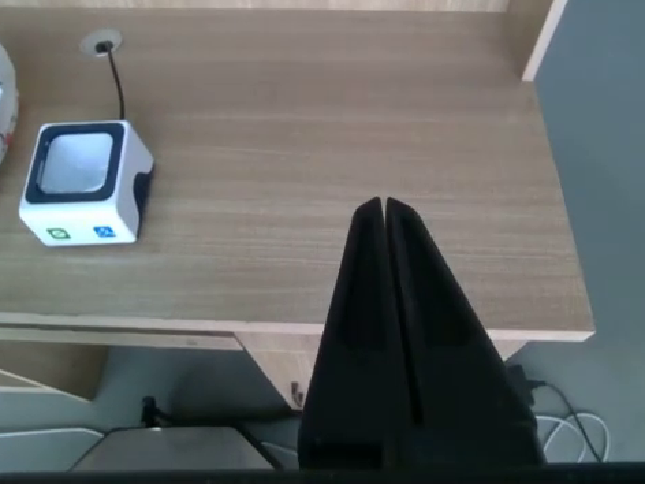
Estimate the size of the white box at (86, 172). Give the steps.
Actual size ≈ 12.3 cm
Edge pixels: (86, 122), (86, 244)
Apparent size = 244 - 122 = 122 px
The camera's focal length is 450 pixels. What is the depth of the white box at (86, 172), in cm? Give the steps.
Distance = focal length · actual size / apparent size = 450 · 12.3 / 122 = 45.4 cm
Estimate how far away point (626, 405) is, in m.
1.083
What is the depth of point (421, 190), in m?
0.488
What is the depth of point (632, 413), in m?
1.074
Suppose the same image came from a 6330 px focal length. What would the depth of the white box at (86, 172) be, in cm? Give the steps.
Distance = focal length · actual size / apparent size = 6330 · 12.3 / 122 = 638.2 cm
